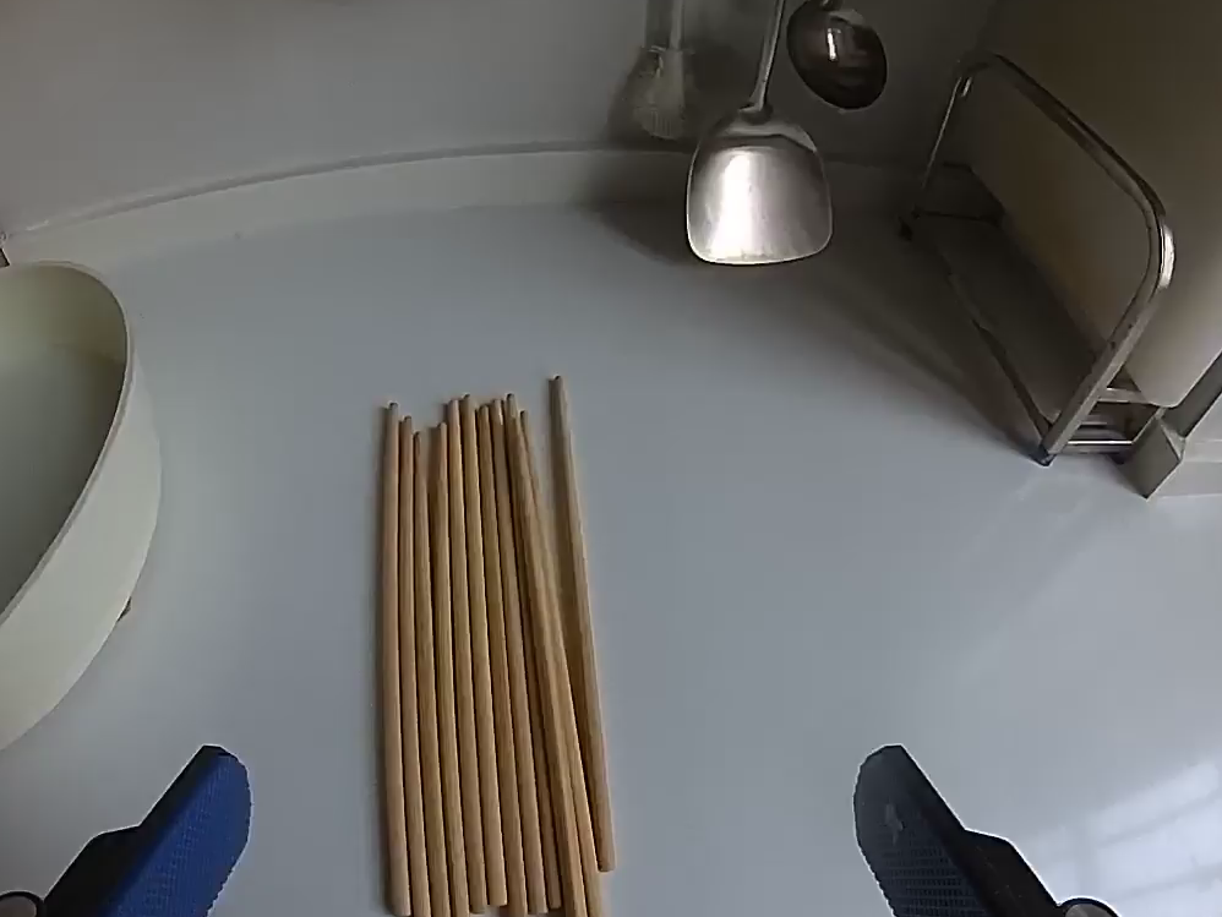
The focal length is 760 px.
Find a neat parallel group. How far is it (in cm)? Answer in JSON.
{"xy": [490, 715], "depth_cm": 28.7}
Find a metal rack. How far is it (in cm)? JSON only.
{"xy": [1096, 400], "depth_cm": 31.9}
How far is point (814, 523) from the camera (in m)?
0.342
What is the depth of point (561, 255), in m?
0.442
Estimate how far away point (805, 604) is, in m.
0.319
